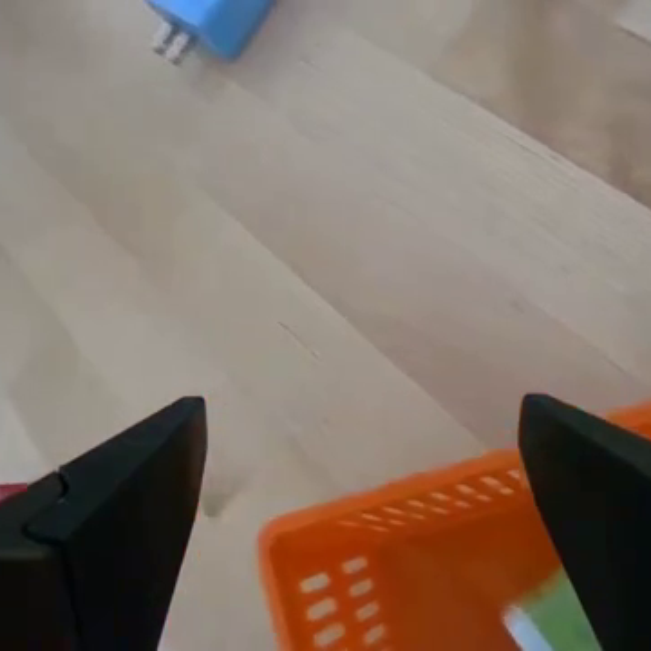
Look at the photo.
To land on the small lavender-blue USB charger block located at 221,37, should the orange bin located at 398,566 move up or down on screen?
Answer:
up
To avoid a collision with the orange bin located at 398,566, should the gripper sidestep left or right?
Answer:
left
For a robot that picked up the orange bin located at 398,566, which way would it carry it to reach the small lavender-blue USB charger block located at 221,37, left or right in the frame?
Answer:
left
